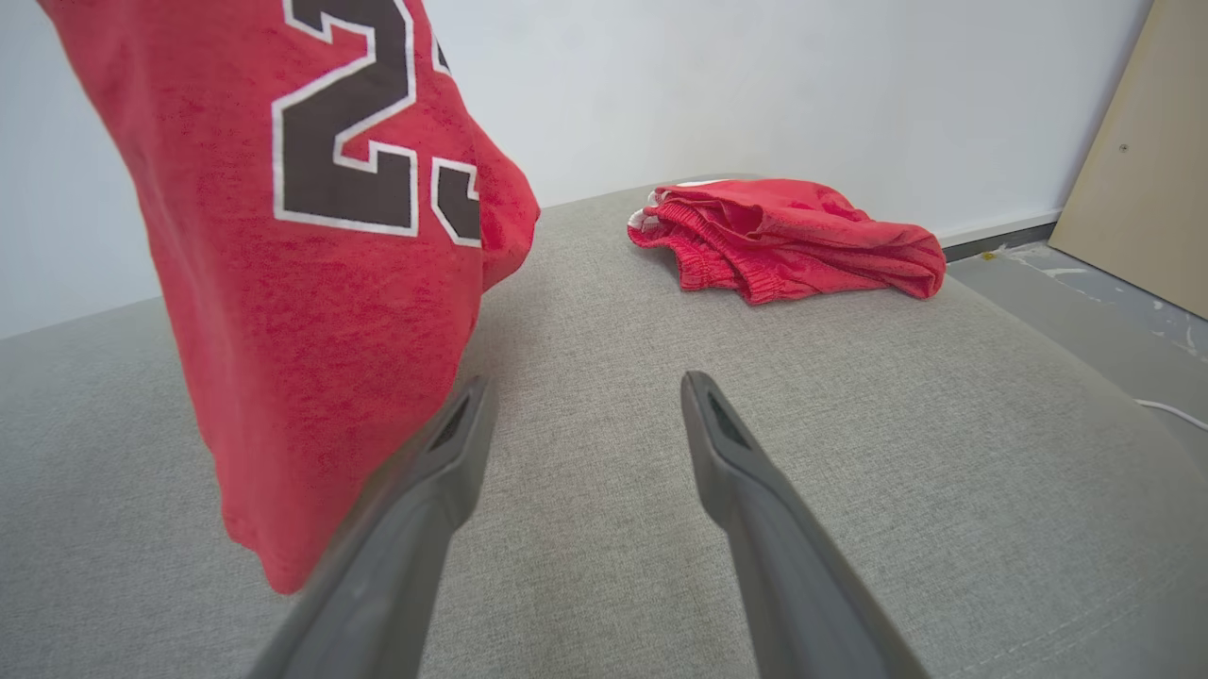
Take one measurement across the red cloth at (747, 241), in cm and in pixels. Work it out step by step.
Real size ~ 19.0 cm
Edge pixels: (637, 244), (934, 238)
Size in pixels = sqrt((934 - 637)**2 + (244 - 238)**2) = 297 px
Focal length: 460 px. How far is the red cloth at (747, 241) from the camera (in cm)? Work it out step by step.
Distance = focal length * real size / size in pixels = 460 * 19.0 / 297 = 29.4 cm
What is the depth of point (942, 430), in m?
0.219
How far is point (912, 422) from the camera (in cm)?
22.3
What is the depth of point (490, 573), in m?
0.188
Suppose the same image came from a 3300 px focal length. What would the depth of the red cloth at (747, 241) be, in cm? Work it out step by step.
Distance = focal length * real size / size in pixels = 3300 * 19.0 / 297 = 211.1 cm
